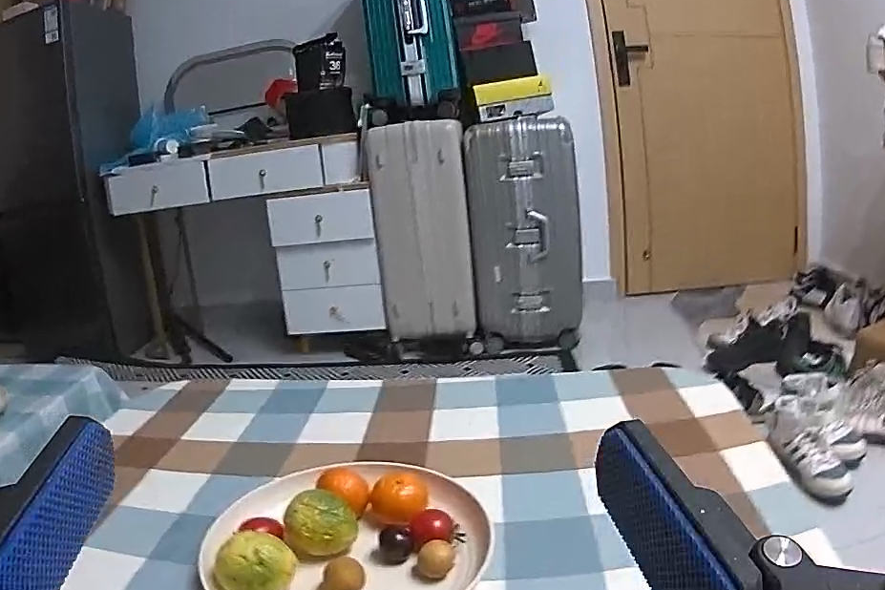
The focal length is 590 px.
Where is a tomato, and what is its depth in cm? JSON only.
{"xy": [400, 494], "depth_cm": 40.0}
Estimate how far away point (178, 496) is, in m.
0.48
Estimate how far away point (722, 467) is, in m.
0.40
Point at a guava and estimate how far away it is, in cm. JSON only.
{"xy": [251, 566], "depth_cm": 32.1}
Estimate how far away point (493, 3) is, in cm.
185.4
